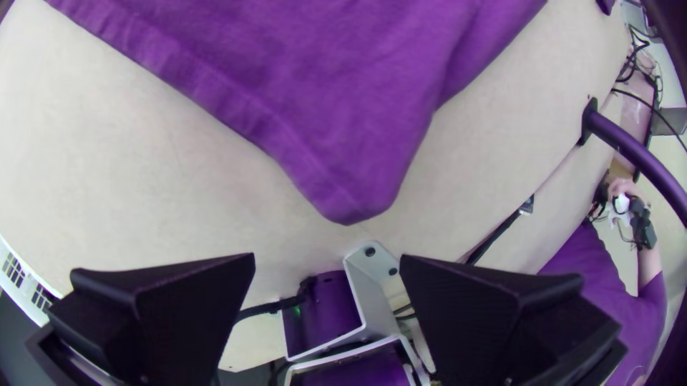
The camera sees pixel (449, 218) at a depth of 17.5 cm.
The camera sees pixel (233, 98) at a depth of 9.2 cm.
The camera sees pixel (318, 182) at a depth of 10.9 cm.
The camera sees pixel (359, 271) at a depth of 18.1 cm.
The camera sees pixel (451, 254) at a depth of 20.9 cm.
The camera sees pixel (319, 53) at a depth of 8.9 cm.
